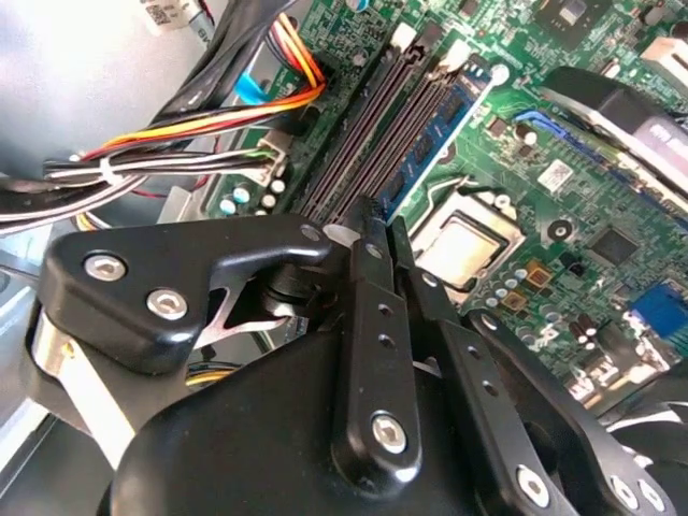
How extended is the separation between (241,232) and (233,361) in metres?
0.204

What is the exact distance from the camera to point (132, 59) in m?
0.195

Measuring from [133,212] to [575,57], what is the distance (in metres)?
0.225

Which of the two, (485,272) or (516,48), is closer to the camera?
(516,48)

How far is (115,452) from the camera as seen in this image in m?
0.066

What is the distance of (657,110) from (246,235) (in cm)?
11.7

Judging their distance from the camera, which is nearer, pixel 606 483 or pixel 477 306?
pixel 606 483

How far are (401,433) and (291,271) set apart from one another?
5.7 cm

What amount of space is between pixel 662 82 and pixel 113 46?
0.240 metres

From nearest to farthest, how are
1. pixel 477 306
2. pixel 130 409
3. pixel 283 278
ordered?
pixel 130 409, pixel 283 278, pixel 477 306

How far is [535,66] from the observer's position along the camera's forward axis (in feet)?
0.574

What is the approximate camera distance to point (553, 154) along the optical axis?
0.636ft

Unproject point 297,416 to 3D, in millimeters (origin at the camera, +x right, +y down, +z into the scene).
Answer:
(-7, 26, 69)

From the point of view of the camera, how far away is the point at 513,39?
17.0 cm

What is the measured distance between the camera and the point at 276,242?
108mm

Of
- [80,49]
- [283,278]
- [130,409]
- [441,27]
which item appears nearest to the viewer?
[130,409]

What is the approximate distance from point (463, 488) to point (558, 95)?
4.94 inches

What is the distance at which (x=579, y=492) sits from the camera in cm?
8.3

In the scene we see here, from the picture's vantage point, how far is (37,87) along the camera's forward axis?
0.666 ft

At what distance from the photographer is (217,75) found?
133 mm

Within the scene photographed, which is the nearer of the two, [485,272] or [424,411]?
[424,411]

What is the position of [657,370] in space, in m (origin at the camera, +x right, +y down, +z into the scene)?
(0.158, 0.058, 0.211)

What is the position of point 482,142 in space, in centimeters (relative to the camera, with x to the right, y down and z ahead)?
(6.3, -5.1, 19.2)
